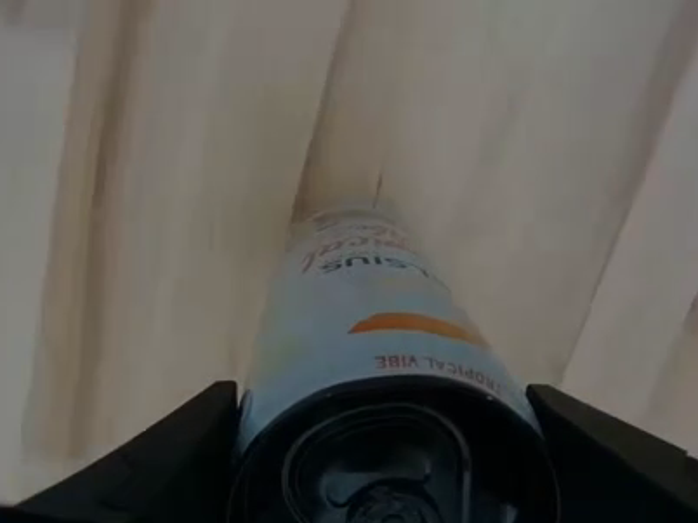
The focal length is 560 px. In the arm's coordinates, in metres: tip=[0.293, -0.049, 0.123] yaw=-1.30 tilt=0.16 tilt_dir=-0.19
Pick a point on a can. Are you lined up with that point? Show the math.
Can: pixel (396, 503)
Where the gripper would land: (395, 416)
Error right in the image ≈ -0.002 m
Error up in the image ≈ -0.009 m
Image right, in the arm's axes = (cos(yaw), sin(yaw)) = (cos(-1.30), sin(-1.30)) = (0.267, -0.964)
Image up, in the arm's axes = (-sin(yaw), cos(yaw)) = (0.964, 0.267)
Move = error right × image right + error up × image up = -0.002 × (0.267, -0.964) + (-0.009) × (0.964, 0.267) = (-0.009, 0.000) m
Goal = tip + move = (0.293, -0.049) + (-0.009, 0.000) = (0.284, -0.049) m
Length of the move = √((-0.009)² + 0.000²) = 0.009 m
Lined up (within 0.02 m)? 0.009 < 0.02, so yes
